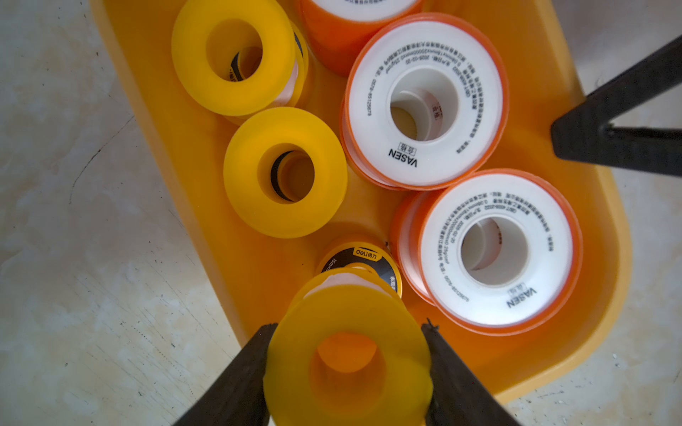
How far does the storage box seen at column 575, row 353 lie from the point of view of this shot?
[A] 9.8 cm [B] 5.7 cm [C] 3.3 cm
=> [A]
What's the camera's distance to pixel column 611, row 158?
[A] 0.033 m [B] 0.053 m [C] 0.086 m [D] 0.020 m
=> [C]
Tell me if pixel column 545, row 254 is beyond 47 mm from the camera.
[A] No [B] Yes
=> [B]
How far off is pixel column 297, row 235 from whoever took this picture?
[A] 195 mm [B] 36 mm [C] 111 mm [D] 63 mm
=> [C]
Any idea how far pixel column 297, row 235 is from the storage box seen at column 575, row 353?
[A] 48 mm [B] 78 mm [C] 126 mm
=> [C]
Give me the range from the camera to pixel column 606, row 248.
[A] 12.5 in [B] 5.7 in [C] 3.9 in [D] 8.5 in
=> [C]
